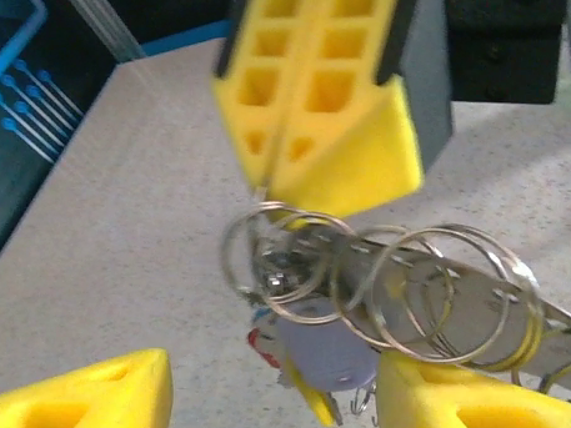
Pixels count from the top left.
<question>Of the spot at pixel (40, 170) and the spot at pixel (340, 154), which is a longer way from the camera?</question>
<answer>The spot at pixel (40, 170)</answer>
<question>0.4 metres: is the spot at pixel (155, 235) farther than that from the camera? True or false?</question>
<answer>True</answer>
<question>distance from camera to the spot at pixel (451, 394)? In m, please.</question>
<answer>About 0.073 metres</answer>
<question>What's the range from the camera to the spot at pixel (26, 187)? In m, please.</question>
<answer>About 0.732 metres</answer>
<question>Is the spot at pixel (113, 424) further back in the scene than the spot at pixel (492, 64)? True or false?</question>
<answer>False</answer>
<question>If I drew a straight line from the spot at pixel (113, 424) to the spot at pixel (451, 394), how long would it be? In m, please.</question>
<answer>About 0.048 metres</answer>
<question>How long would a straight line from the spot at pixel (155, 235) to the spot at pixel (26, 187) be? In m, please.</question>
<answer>About 0.311 metres</answer>
